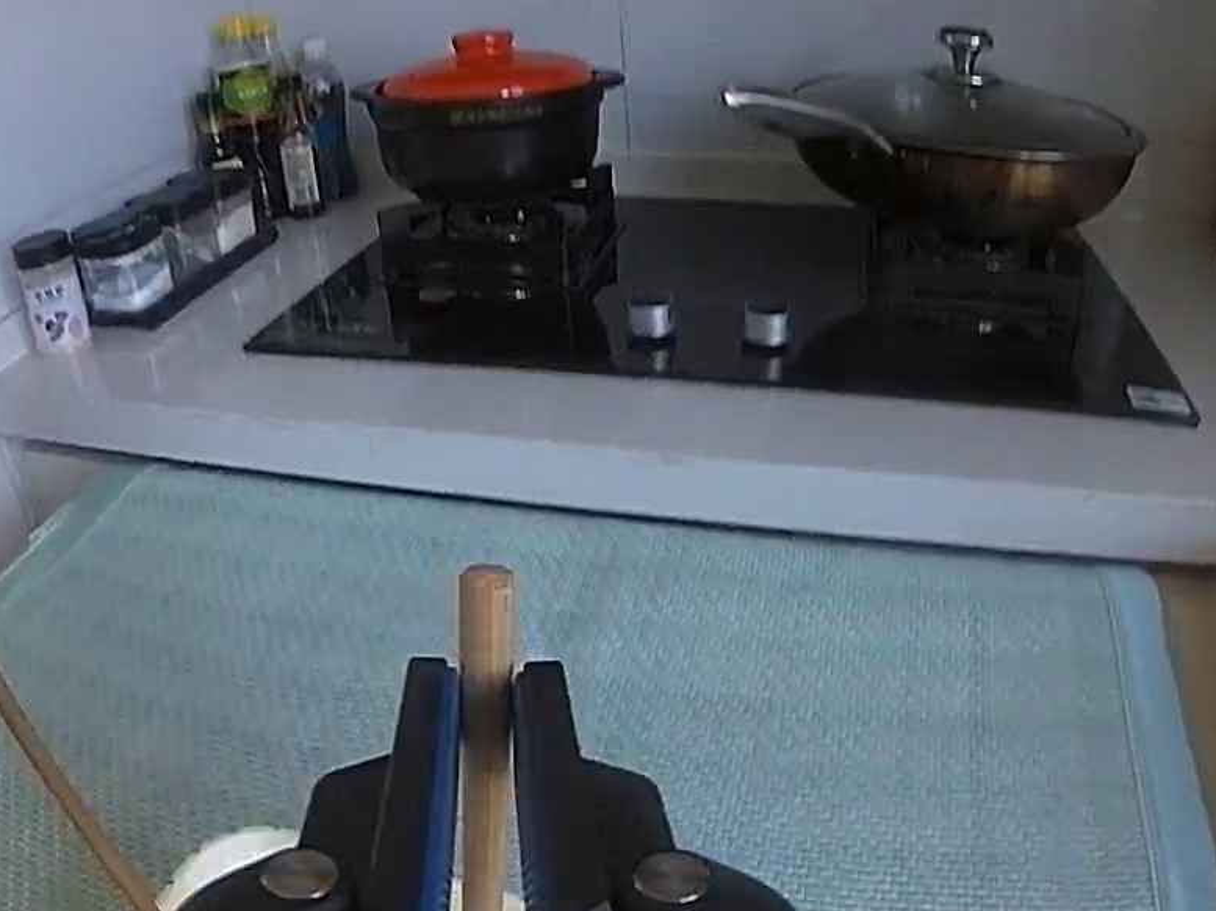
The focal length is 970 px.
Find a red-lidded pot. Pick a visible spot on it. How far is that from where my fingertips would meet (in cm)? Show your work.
Where the fingertips would meet: at (487, 695), depth ≈ 12.9 cm
Red-lidded pot: at (498, 121), depth ≈ 77.3 cm
Ahead = object depth - fingertip depth = 77.3 - 12.9 = 64.4 cm
Right of the fingertips ≈ 1.5 cm
Down from the fingertips ≈ -29.3 cm
Total distance = √(ahead² + right² + down²) = √(64.4² + 1.5² + (-29.3)²) = 70.8 cm
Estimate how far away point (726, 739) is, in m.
0.456
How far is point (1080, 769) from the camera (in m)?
0.395
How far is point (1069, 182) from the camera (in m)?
0.600
